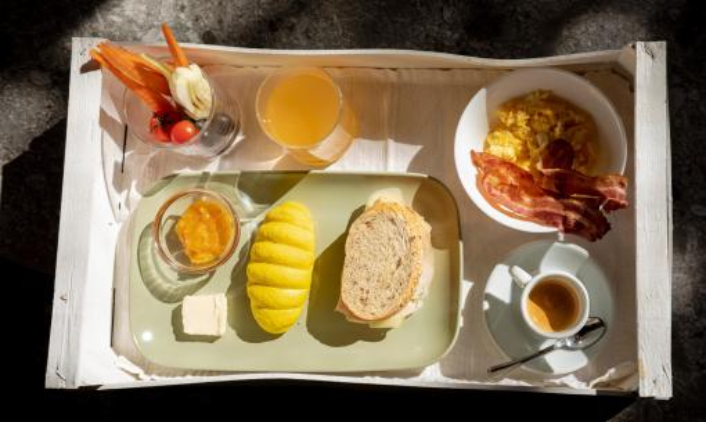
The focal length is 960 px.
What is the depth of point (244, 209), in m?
0.986
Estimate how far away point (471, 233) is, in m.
0.975
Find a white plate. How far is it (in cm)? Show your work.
Position in the image: (522, 86)
Opposite edges: (454, 151), (612, 107)
Size in pixels = √((612 − 454)² + (151 − 107)²) = 164 px
Real size ≈ 16.0 cm
Distance = focal length × real size ÷ size in pixels = 960 × 16.0 ÷ 164 = 93.7 cm
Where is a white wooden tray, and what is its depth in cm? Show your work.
Position in the image: (400, 150)
Opposite edges: (62, 216), (666, 199)
Size in pixels = √((666 − 62)² + (216 − 199)²) = 604 px
Real size ≈ 60.1 cm
Distance = focal length × real size ÷ size in pixels = 960 × 60.1 ÷ 604 = 95.5 cm
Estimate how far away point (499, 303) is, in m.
0.961
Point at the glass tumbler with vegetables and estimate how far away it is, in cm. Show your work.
Position in the image: (172, 100)
Opposite edges: (98, 44), (230, 145)
Size in pixels = √((230 − 98)² + (145 − 44)²) = 166 px
Real size ≈ 16.2 cm
Distance = focal length × real size ÷ size in pixels = 960 × 16.2 ÷ 166 = 93.7 cm
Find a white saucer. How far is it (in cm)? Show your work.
Position in the image: (510, 306)
Opposite edges: (517, 357), (572, 244)
Size in pixels = √((572 − 517)² + (357 − 244)²) = 126 px
Real size ≈ 12.6 cm
Distance = focal length × real size ÷ size in pixels = 960 × 12.6 ÷ 126 = 96.0 cm
